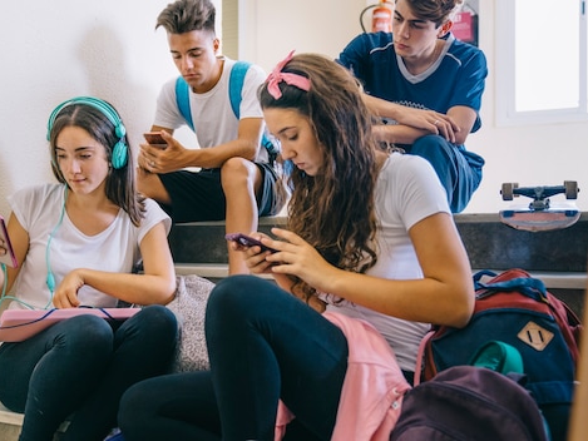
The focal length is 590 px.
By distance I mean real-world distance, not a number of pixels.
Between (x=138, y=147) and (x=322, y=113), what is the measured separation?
4.02 ft

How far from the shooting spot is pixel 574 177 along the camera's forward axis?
3777 mm

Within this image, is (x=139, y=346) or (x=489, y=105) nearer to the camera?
(x=139, y=346)

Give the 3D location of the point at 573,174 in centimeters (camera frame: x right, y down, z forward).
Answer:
(173, -28, 378)

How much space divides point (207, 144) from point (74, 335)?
44.1 inches

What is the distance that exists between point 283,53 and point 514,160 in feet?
5.50

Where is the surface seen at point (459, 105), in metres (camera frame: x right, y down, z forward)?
(0.50, -0.35, 1.83)

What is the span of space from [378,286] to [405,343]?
0.13 meters

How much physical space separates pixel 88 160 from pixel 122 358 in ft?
1.73

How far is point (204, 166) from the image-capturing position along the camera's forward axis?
1895mm

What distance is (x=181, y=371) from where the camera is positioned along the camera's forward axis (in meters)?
1.29

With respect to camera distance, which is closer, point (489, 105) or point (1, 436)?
point (1, 436)

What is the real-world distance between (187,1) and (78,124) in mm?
734

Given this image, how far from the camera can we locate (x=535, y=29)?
3.89 metres

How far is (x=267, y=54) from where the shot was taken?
13.6ft

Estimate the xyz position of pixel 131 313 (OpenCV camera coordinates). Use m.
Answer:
(-0.37, 0.21, 1.32)

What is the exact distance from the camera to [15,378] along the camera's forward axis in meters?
1.25

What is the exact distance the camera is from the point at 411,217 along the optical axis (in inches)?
40.5

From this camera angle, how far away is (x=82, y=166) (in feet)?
4.77

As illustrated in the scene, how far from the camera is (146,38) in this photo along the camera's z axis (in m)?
2.21

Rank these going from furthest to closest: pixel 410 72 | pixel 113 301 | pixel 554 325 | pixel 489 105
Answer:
1. pixel 489 105
2. pixel 410 72
3. pixel 113 301
4. pixel 554 325

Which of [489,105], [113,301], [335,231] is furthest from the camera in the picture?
[489,105]

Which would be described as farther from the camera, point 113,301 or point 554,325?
point 113,301
